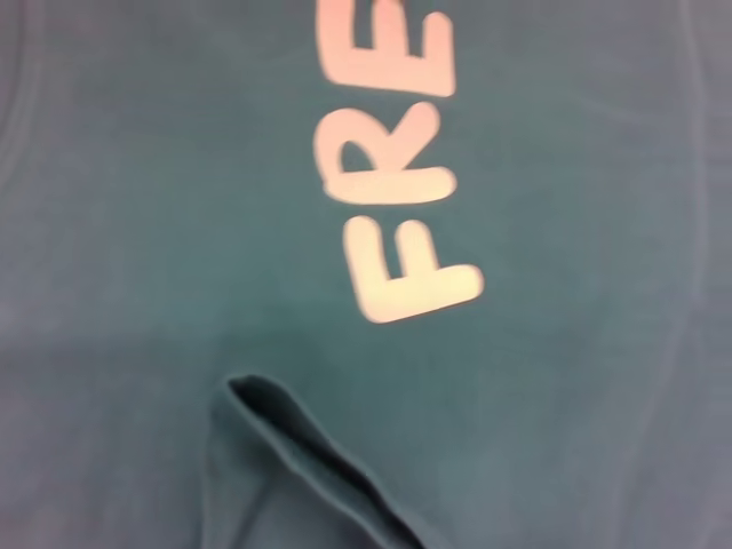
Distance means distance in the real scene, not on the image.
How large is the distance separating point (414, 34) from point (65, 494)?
0.180 m

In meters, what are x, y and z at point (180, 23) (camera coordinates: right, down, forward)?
(-0.055, -0.073, 0.201)

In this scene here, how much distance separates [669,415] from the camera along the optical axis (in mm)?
270

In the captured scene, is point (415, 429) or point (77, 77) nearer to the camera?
point (77, 77)

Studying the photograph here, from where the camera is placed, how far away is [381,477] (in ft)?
0.675

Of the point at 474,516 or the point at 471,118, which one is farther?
the point at 471,118

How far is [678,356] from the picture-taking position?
0.279 meters

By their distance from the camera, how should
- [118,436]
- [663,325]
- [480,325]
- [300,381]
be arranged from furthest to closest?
[663,325] > [480,325] > [300,381] > [118,436]

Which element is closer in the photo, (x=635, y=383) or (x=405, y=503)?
(x=405, y=503)

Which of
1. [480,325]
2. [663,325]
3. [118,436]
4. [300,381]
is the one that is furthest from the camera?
[663,325]

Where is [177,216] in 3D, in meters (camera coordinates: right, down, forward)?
(-0.053, -0.016, 0.190)

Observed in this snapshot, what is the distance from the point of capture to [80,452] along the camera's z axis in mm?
168

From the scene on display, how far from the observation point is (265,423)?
19.0cm

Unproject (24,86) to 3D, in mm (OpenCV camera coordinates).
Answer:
(-88, -48, 177)

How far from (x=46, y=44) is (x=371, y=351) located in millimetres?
123

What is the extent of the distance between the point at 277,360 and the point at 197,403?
2.5 cm

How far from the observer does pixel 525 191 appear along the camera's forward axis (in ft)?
0.839

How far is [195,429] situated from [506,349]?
0.109 meters

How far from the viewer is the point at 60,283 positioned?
0.567ft

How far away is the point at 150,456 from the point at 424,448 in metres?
0.082

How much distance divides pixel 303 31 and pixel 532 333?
12.8 cm

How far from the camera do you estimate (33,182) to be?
0.174 meters

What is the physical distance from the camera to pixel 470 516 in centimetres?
21.8
